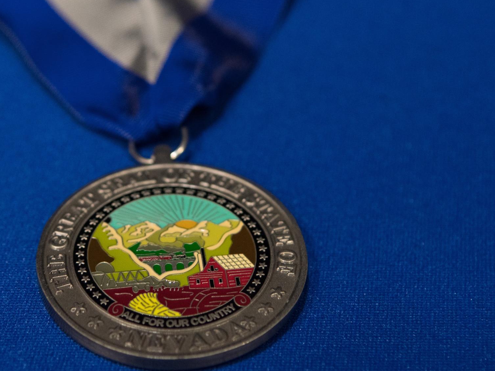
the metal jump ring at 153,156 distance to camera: 11.2 inches
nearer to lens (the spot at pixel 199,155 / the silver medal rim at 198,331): the silver medal rim at 198,331
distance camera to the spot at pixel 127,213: 10.3 inches
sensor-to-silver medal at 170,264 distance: 9.9 inches
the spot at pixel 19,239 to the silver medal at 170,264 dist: 1.6 inches
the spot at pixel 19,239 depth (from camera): 10.3 inches
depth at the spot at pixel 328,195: 10.9 inches
